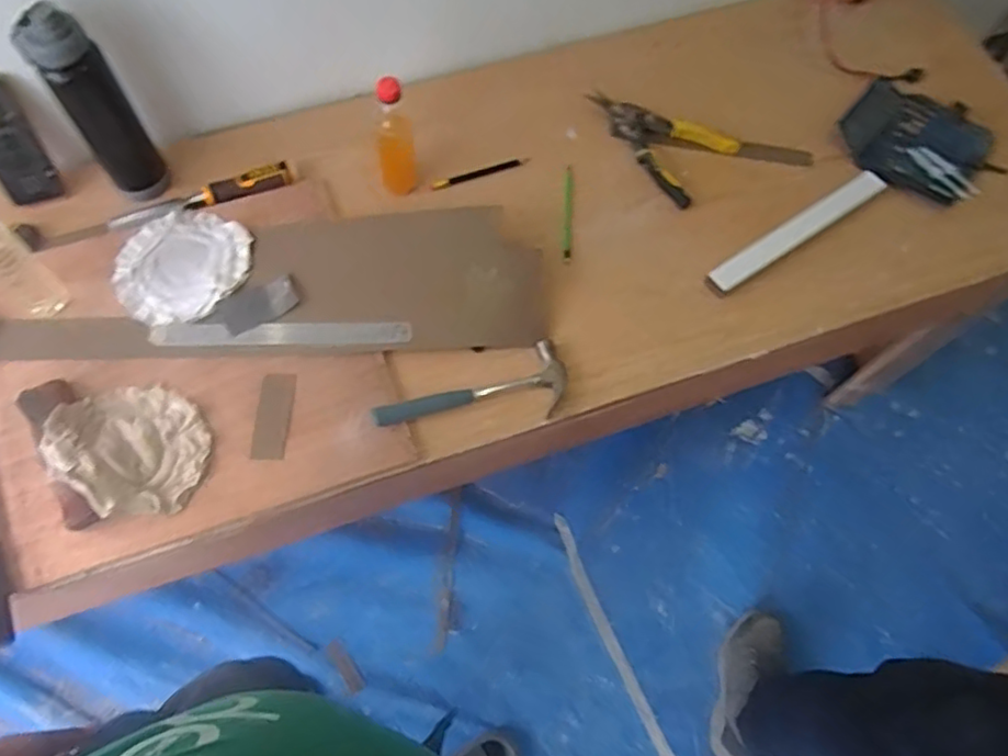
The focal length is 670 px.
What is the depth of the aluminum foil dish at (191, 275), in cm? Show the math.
Edges: (114, 268), (250, 268)
Actual span across the line of sight ≈ 18.8 cm
Span in the image = 250 - 114 = 136 px
Distance = focal length × actual span / span in the image = 670 × 18.8 / 136 = 92.6 cm
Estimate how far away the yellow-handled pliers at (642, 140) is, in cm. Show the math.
Edges: (586, 95), (741, 149)
Actual span across the line of sight ≈ 24.5 cm
Span in the image = √((741 - 586)² + (149 - 95)²) = 164 px
Distance = focal length × actual span / span in the image = 670 × 24.5 / 164 = 100.1 cm
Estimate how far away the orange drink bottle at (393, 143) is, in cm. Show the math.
Edges: (385, 75), (402, 195)
Actual span across the line of sight ≈ 16.4 cm
Span in the image = √((402 - 385)² + (195 - 75)²) = 121 px
Distance = focal length × actual span / span in the image = 670 × 16.4 / 121 = 90.8 cm
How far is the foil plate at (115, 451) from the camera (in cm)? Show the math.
Edges: (38, 449), (213, 449)
Actual span across the line of sight ≈ 20.9 cm
Span in the image = 213 - 38 = 175 px
Distance = focal length × actual span / span in the image = 670 × 20.9 / 175 = 80.0 cm
